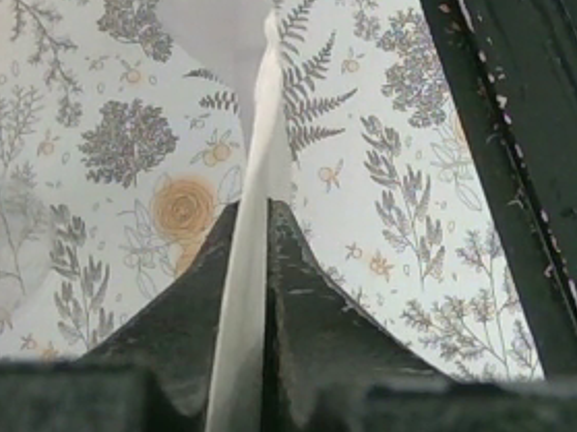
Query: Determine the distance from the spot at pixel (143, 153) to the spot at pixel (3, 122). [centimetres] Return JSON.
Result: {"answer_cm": 10.0}
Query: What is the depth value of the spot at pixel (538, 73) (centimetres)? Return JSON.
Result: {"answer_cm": 49.8}
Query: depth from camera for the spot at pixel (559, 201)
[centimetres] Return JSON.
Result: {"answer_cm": 48.0}
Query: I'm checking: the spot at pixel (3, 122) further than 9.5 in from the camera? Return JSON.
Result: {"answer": true}
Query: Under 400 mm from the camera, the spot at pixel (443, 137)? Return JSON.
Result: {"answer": false}
